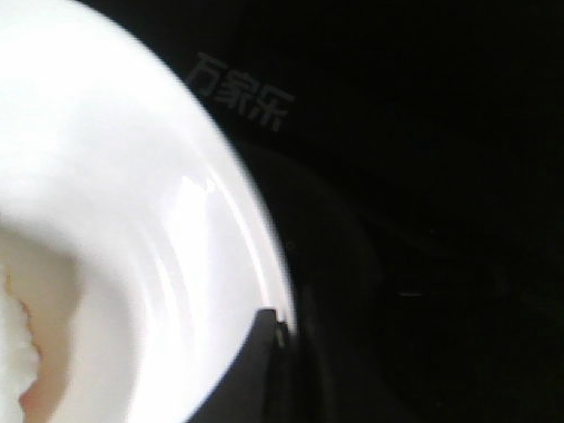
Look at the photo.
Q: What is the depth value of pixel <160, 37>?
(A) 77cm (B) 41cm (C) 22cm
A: C
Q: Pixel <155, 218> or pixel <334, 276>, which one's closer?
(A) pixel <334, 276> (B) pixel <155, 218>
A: B
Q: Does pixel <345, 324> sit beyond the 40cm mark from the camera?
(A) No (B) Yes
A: A
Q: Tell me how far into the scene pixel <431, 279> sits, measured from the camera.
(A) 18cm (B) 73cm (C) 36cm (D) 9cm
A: A
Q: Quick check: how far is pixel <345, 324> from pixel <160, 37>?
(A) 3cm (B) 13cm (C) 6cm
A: B
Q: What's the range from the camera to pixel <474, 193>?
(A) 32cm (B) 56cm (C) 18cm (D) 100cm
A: C
